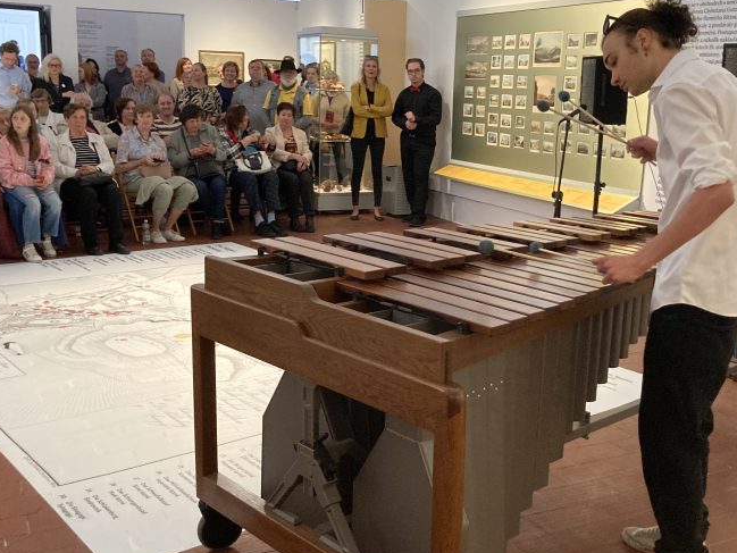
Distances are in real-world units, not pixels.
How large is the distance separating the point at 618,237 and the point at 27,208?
5636 millimetres

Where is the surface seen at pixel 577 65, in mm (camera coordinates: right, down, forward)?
(2016, -2039, 8257)

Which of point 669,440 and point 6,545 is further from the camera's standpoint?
point 6,545

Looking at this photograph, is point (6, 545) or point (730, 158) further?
point (6, 545)

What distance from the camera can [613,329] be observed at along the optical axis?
292cm

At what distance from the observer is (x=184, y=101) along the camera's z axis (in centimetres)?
1064

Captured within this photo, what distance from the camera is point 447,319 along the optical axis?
2.23 meters

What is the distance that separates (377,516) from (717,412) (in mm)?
2622

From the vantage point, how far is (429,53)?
416 inches

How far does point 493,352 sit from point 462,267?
2.09 ft

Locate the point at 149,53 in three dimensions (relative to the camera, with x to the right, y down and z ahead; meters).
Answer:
(-3.06, -3.12, 12.34)

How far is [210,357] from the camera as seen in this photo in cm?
297

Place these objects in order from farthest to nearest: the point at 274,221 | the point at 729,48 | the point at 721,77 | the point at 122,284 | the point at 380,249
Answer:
the point at 274,221
the point at 122,284
the point at 729,48
the point at 380,249
the point at 721,77

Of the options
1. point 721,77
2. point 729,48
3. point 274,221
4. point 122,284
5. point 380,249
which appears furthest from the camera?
point 274,221

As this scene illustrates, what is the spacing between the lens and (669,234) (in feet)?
7.56

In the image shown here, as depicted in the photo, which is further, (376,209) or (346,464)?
(376,209)

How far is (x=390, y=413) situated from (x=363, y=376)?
119 millimetres

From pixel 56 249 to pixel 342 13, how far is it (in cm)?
653

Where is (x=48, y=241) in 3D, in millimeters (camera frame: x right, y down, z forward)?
(-2813, -310, 7810)

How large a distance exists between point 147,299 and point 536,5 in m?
4.95

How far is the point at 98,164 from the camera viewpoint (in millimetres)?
8128

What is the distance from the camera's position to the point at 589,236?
136 inches

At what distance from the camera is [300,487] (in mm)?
2805
